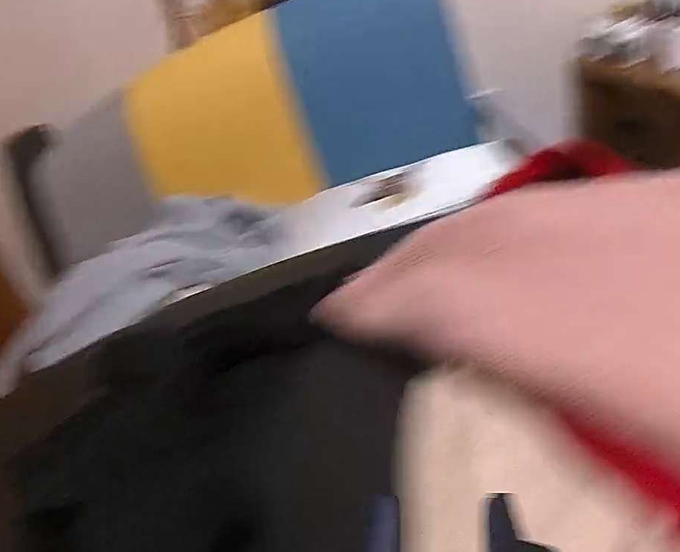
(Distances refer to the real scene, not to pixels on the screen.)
1. Tell me how far it is between the spot at column 326, row 344 and the spot at column 274, row 4.
970 millimeters
2. Which is closer to where the photo was taken from, the spot at column 274, row 4 or the spot at column 560, row 475?
the spot at column 560, row 475
3. I need to know: is the spot at column 240, row 16 over 2000 millimeters from the camera? Reply YES or NO.
NO
4. What depth does the camera see the spot at column 482, row 79 at?
1172 millimeters
